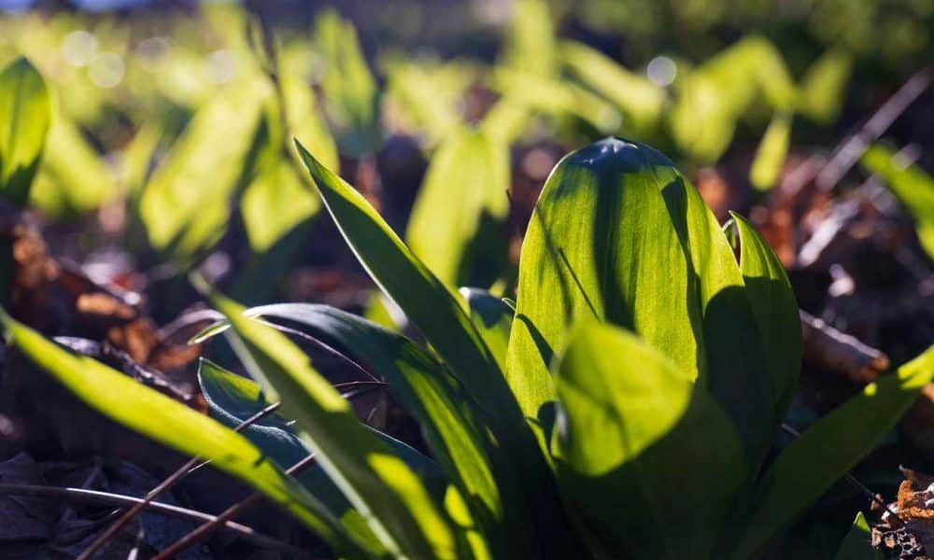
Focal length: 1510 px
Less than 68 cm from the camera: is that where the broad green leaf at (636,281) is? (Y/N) Y
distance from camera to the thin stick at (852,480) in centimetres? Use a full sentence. The distance between the lens and the thin stick at (852,480) is 33.6 cm.
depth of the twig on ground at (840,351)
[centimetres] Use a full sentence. The twig on ground at (840,351) appears at a camera distance of 40.6 cm.
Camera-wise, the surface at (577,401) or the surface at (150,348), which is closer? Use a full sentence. Between the surface at (577,401) and the surface at (150,348), the one more in the foreground is the surface at (577,401).
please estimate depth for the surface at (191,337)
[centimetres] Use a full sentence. Along the camera's viewing axis, the surface at (191,337) is 46.2 cm out.
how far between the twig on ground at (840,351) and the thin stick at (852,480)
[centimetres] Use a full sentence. The real-world distance between the twig on ground at (840,351) and the thin stick at (852,480) is approximately 7.6 cm.
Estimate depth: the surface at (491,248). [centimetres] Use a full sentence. From where the picture was taken, the surface at (491,248) is about 49.9 cm away.
